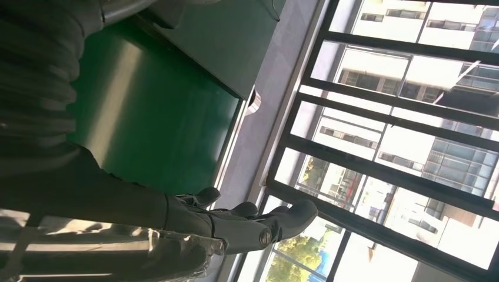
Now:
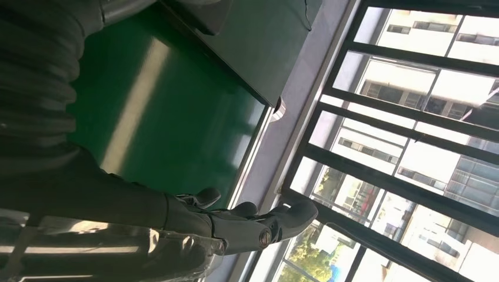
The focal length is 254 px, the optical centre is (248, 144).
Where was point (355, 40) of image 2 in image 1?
[330, 29]
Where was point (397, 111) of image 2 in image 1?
[374, 98]
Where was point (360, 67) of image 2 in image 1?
[337, 57]
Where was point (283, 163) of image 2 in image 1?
[267, 156]
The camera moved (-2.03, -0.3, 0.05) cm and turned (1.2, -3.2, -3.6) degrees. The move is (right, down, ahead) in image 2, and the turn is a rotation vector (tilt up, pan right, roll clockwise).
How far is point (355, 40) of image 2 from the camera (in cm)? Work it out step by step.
In image 1: (330, 29)
Lens distortion: small
Corrected for the turn = (330, 29) rotated by (-1.2, 3.2, 3.6) degrees = (352, 39)
Parallax in x = 352 − 355 = -3 px, too small to triangulate
Depth ≈ 222.1 cm
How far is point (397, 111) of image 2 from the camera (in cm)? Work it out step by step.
In image 1: (374, 98)
Lens distortion: small
Corrected for the turn = (374, 98) rotated by (-1.2, 3.2, 3.6) degrees = (394, 111)
Parallax in x = 394 − 397 = -3 px, too small to triangulate
Depth ≈ 208.0 cm
